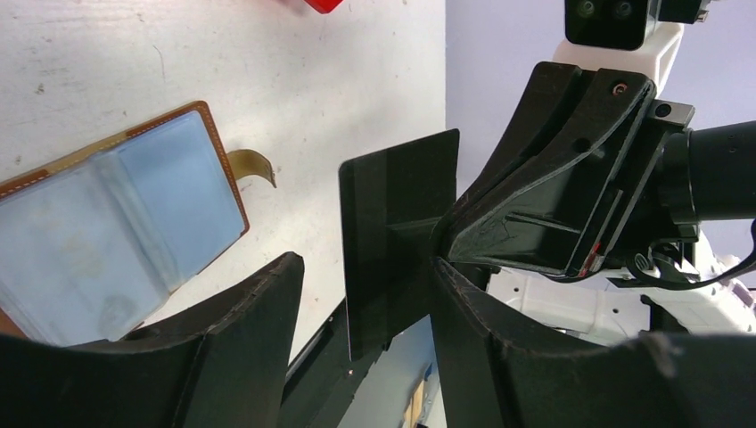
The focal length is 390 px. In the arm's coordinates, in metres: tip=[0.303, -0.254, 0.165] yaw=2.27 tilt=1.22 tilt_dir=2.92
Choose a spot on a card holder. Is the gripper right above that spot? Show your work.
Card holder: at (121, 218)
Going straight down, the gripper lands at: (362, 262)
Offset right in the image: about 0.001 m
Offset up in the image: about -0.001 m
Image right, in the arm's axes = (cos(yaw), sin(yaw)) = (cos(2.27), sin(2.27)) = (-0.644, 0.765)
Image up, in the arm's axes = (-sin(yaw), cos(yaw)) = (-0.765, -0.644)
Move = offset right * image right + offset up * image up = 0.001 * (-0.644, 0.765) + (-0.001) * (-0.765, -0.644) = (0.000, 0.001) m
Target = tip + move = (0.303, -0.254) + (0.000, 0.001) = (0.303, -0.253) m
Length of the move = sqrt(0.000^2 + 0.001^2) = 0.001 m
Lined up (within 0.02 m)? 0.001 < 0.02, so yes
